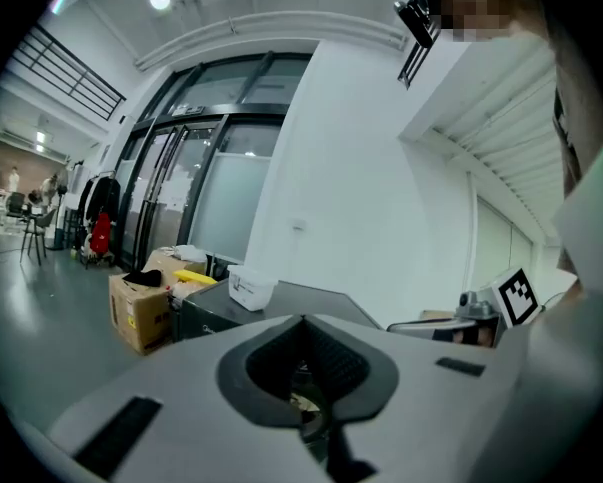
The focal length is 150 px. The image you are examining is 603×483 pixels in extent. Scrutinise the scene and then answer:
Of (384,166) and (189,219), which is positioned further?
(189,219)

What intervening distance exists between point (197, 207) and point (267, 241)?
1.075m

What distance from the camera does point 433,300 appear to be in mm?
1168

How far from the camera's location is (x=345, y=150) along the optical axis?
121.2 centimetres

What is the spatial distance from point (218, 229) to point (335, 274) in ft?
4.244

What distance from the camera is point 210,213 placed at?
5.062ft

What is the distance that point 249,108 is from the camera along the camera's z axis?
149.2cm

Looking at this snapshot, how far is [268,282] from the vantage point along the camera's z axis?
0.383 metres

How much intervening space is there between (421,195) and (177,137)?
3.113 metres

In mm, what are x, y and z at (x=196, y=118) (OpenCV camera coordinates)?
(-1498, -1767, 1543)

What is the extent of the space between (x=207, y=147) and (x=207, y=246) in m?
1.205

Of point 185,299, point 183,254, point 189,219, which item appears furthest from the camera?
point 189,219

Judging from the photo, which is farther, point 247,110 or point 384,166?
point 247,110

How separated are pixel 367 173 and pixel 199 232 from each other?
6.045 feet

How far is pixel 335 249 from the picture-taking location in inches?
46.90

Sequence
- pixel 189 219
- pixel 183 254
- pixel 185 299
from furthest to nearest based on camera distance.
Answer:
pixel 189 219 > pixel 183 254 > pixel 185 299

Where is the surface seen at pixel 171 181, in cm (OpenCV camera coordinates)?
(-170.4, -79.4, 154.8)

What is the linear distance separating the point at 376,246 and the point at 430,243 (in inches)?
23.65

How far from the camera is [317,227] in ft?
3.927

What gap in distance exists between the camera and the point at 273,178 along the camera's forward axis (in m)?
1.192

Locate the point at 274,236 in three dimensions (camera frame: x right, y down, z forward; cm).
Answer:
(-21.6, -4.0, 119.6)

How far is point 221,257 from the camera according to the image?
151.6 cm

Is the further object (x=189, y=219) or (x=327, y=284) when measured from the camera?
(x=189, y=219)
